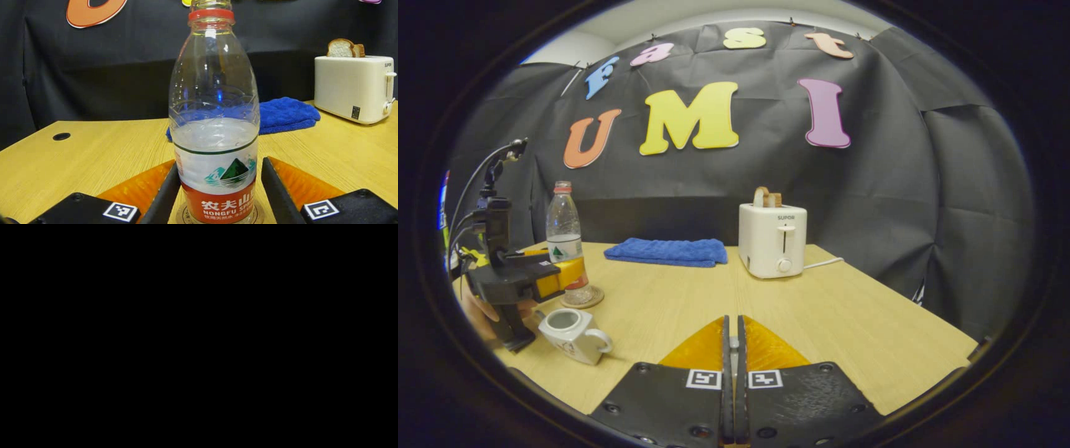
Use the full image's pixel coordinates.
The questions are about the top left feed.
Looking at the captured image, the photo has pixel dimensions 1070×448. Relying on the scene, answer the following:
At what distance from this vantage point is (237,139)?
0.100 metres

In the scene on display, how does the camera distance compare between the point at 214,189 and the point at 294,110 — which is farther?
the point at 294,110

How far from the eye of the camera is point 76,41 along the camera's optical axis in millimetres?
446

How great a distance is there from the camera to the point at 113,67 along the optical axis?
1.520ft

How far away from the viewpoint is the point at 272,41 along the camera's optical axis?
417 millimetres

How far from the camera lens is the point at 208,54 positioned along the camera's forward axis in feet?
0.314

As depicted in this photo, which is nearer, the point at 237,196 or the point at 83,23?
the point at 237,196

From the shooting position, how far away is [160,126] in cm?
44.8

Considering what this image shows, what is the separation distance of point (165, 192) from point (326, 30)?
21.87 inches

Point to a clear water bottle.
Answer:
[213,128]

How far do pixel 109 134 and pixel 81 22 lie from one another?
391 millimetres

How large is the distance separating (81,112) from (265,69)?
0.589m

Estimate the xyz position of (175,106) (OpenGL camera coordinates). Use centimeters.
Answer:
(-1.3, 0.3, -10.7)

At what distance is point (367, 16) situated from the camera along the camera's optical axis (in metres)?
0.324

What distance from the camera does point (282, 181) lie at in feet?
0.358

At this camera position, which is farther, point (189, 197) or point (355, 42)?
point (355, 42)

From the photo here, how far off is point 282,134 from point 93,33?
567 mm

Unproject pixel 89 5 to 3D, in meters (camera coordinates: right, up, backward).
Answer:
(-0.361, 0.347, -0.422)
